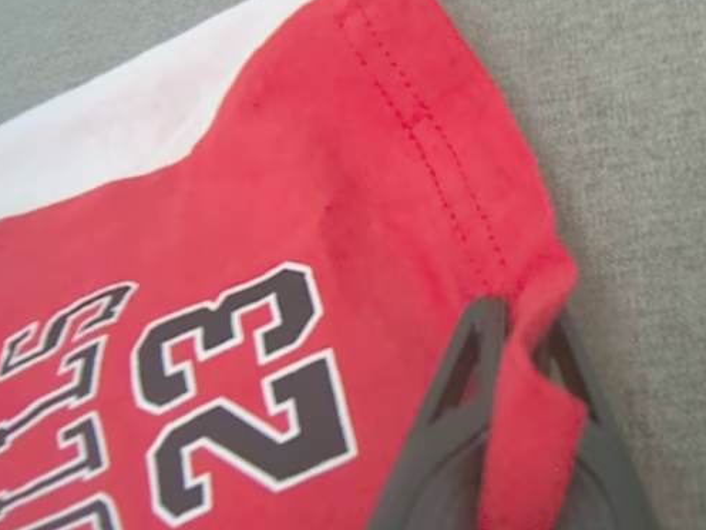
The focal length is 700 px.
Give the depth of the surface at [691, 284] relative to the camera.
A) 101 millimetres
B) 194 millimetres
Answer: A
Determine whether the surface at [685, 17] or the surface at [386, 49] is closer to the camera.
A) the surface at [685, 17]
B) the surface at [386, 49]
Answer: A
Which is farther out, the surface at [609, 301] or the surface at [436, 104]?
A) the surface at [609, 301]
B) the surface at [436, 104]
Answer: B
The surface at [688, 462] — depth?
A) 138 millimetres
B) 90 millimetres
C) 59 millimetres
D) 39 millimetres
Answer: B
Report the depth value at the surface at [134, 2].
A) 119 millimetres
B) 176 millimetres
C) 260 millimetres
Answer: C
